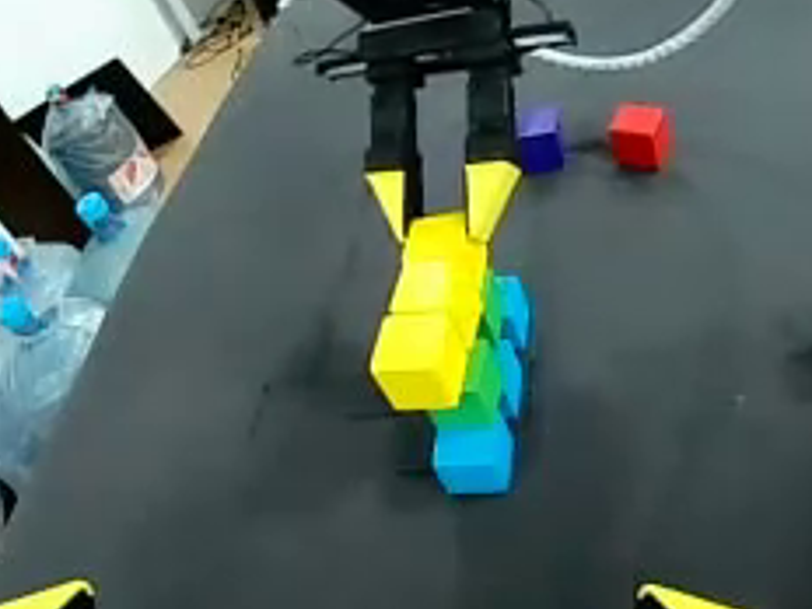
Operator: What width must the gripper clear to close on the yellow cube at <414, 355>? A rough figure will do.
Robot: around 4 cm
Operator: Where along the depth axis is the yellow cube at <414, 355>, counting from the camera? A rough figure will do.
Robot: around 30 cm
